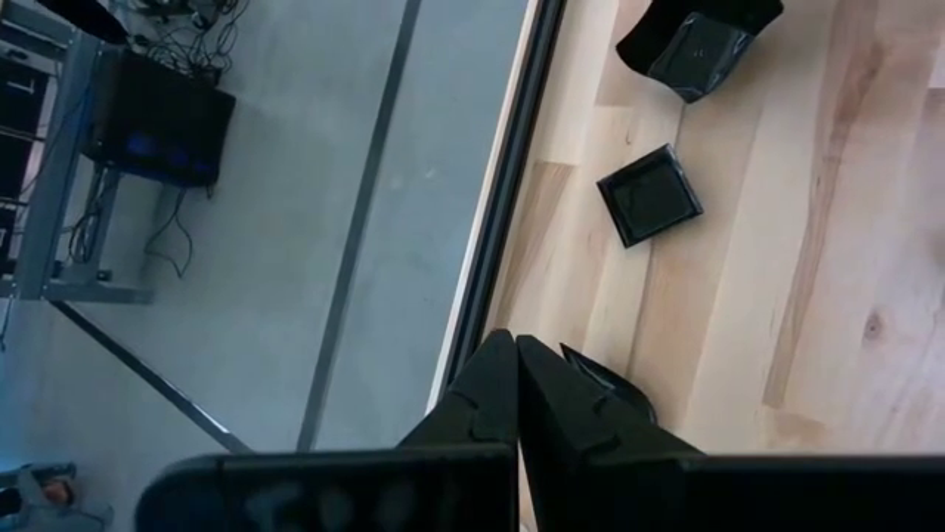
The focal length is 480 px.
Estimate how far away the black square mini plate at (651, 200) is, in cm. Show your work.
Real span ≈ 5.9 cm
Opposite edges: (632, 163), (664, 230)
Span in pixels = √((664 − 632)² + (230 − 163)²) = 74 px
Distance from the camera = focal length × real span ÷ span in pixels = 480 × 5.9 ÷ 74 = 38.3 cm
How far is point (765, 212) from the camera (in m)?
0.338
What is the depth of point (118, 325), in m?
2.778
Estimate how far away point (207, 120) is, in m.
2.285
